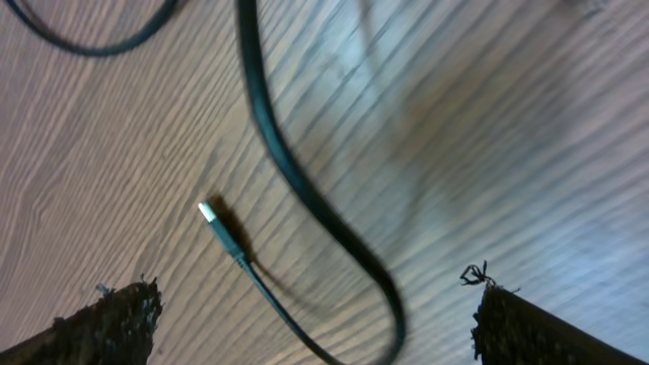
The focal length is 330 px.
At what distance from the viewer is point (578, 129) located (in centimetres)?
14.1

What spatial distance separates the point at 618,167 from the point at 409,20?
112mm

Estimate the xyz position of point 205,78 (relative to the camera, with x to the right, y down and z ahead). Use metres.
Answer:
(-0.064, -0.057, 0.181)

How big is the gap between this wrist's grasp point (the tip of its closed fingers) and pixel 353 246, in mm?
95

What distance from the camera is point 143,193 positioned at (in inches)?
8.60

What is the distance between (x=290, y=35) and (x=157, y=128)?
0.330 ft

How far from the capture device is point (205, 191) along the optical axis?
0.204 metres

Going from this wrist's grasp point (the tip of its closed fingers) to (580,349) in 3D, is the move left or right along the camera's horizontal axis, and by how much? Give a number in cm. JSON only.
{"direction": "right", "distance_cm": 4.8}

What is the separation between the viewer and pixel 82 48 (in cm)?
19.6

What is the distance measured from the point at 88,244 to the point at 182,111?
14.4 centimetres

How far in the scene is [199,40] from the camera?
17.5cm

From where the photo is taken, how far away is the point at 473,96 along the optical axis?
149 mm

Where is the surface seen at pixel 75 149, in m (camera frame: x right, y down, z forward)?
(-0.169, -0.022, 0.223)

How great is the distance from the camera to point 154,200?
0.218 m

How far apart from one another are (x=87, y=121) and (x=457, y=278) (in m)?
0.247

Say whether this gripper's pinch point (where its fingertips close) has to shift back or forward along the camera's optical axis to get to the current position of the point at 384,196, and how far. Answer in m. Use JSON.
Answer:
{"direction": "forward", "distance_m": 0.079}

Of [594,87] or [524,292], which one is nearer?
[594,87]

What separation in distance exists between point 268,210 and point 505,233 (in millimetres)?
128

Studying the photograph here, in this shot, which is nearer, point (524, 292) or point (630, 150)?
point (630, 150)

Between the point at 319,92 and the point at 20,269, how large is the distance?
0.310m

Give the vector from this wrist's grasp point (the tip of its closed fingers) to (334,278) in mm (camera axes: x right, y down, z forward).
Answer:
(8, 24, 103)

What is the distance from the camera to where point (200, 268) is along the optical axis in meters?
0.225

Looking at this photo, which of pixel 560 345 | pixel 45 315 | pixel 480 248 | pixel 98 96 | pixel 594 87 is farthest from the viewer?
pixel 45 315

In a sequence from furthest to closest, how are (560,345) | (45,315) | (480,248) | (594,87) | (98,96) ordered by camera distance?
(45,315) > (98,96) > (480,248) > (594,87) > (560,345)

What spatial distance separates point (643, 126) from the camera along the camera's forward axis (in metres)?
0.135

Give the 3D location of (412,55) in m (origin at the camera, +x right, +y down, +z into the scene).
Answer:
(0.041, -0.058, 0.150)

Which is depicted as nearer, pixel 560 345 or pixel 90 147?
pixel 560 345
